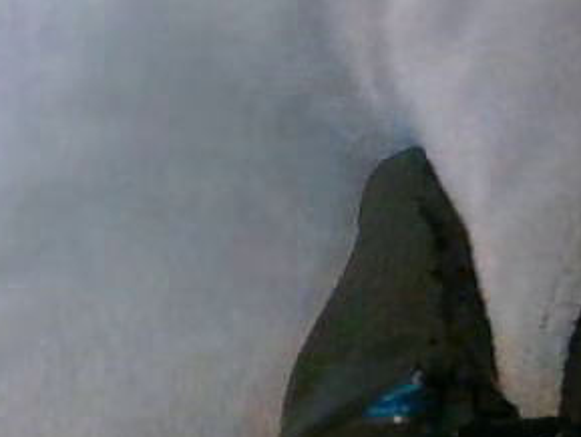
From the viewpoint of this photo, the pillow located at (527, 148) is 68 millimetres away.
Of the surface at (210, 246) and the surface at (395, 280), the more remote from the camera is the surface at (210, 246).
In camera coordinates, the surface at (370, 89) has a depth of 95 millimetres.
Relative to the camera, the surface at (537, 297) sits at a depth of 65 millimetres.
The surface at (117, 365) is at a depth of 100 millimetres.
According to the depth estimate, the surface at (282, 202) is 107 millimetres from the camera.
